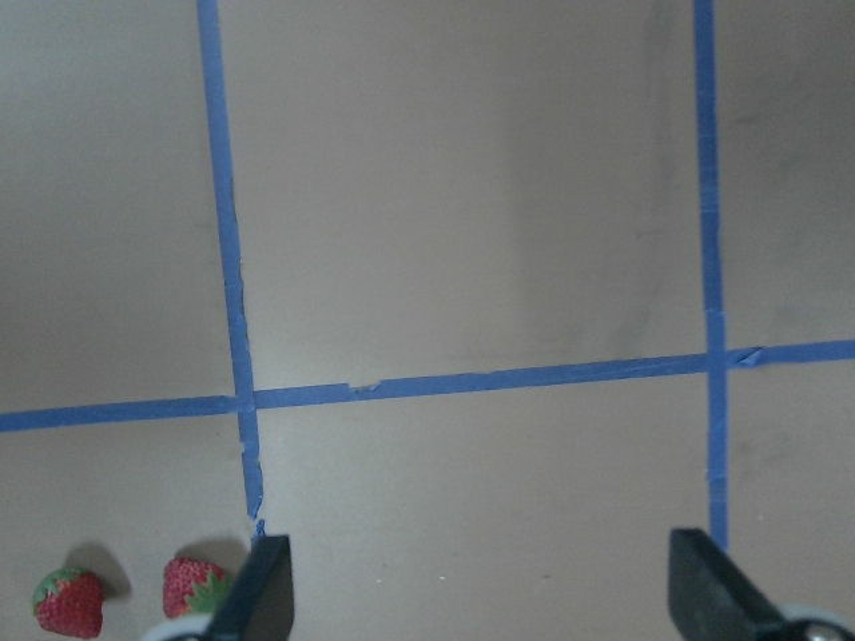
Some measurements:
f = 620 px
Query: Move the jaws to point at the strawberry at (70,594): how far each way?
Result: left: 19.3 cm; down: 9.3 cm
